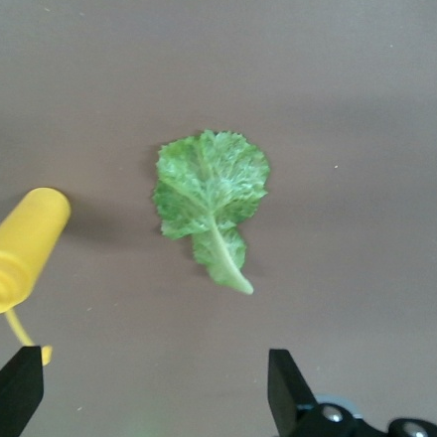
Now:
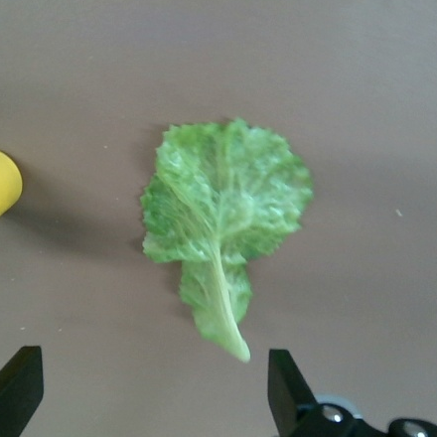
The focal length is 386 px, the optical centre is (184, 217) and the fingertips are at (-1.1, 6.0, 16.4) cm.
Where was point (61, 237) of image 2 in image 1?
[103, 238]
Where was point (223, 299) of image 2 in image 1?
[225, 254]
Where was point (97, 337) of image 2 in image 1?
[143, 303]
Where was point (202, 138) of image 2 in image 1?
[185, 148]
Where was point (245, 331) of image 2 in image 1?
[246, 274]
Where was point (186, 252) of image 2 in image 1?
[192, 228]
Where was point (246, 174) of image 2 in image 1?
[220, 165]
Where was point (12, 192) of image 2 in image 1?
[66, 213]
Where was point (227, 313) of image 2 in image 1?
[230, 263]
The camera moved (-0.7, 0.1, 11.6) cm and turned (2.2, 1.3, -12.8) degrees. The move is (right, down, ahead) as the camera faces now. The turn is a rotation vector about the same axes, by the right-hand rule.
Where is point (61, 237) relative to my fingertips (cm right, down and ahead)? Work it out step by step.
In image 1: (103, 238)
Lens distortion: small
Without the rotation = (103, 238) rotated by (-2.2, -1.3, 12.8) degrees = (89, 233)
Parallax in x = 89 − 61 = 28 px
Pixels from centre = 89 − 184 = -95 px
Depth = (focal length × move right − pixels from centre × move ahead) ÷ parallax = (386 × (-0.7) − (-95) × 11.6) ÷ 28 = (-270.2 − (-1102)) ÷ 28 = 831.8 ÷ 28 = 29.7 cm
Right of the camera = (x − centre x) × depth ÷ focal length = (61 − 184) × 29.7 ÷ 386 = -9.5 cm
Down from the camera = (y − centre y) × depth ÷ focal length = (237 − 217) × 29.7 ÷ 386 = 1.5 cm
From the fingertips = (right, down, depth) − fingertips = (-9.5, 1.5, 29.7) − (-1.1, 6.0, 16.4) = (-8.4, -4.5, 13.3) cm
Would closing now pinch that exact spot? no
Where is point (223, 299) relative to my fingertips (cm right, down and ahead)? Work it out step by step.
In image 1: (225, 254)
Lens distortion: small
Without the rotation = (225, 254) rotated by (-2.2, -1.3, 12.8) degrees = (206, 276)
Parallax in y = 276 − 299 = -23 px
Pixels from centre = 276 − 217 = 59 px
Depth = (focal length × move down − pixels from centre × move ahead) ÷ parallax = (386 × 0.1 − 59 × 11.6) ÷ (-23) = (38.6 − 684.4) ÷ (-23) = -645.8 ÷ (-23) = 28.1 cm
Right of the camera = (x − centre x) × depth ÷ focal length = (223 − 184) × 28.1 ÷ 386 = 2.8 cm
Down from the camera = (y − centre y) × depth ÷ focal length = (299 − 217) × 28.1 ÷ 386 = 6.0 cm
From the fingertips = (right, down, depth) − fingertips = (2.8, 6.0, 28.1) − (-1.1, 6.0, 16.4) = (3.9, 0.0, 11.7) cm
Would closing now pinch that exact spot? no
